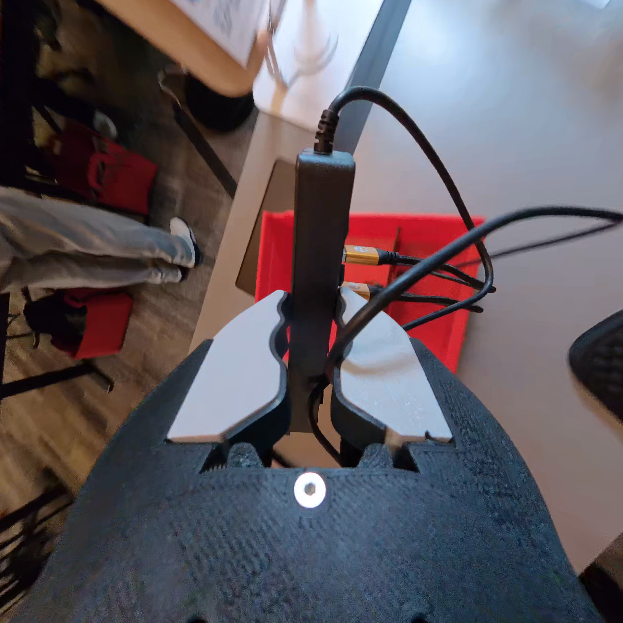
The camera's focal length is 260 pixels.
How much distance separates the camera from the hub @ (x=320, y=256)?
~0.111 metres
Compute the norm of the vector from the hub @ (x=320, y=256) to pixel (x=424, y=447).
~0.078 metres
How much farther than pixel (x=361, y=65) is pixel (x=4, y=597) from the camera?
~1.742 metres
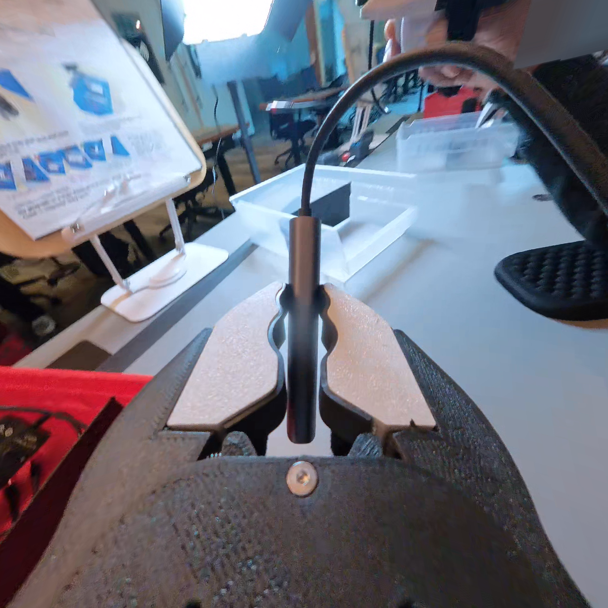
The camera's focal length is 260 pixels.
How much distance separates the camera from the slim dark grey USB hub @ (x=302, y=315)?
~0.121 metres
Compute the norm of the vector from the white stand @ (x=176, y=228) to the slim dark grey USB hub @ (x=302, y=315).
~0.505 metres
How much farther than the white table @ (x=460, y=329) is the white stand @ (x=176, y=228) from the camera?
~0.209 metres
